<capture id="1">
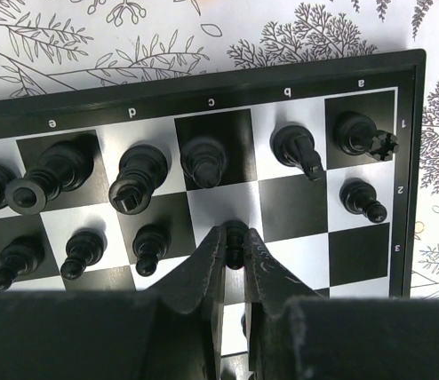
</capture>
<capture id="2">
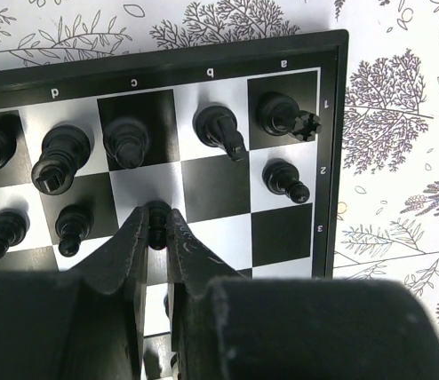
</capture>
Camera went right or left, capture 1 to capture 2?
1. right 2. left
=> 1.
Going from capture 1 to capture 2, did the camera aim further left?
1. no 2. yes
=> 1.
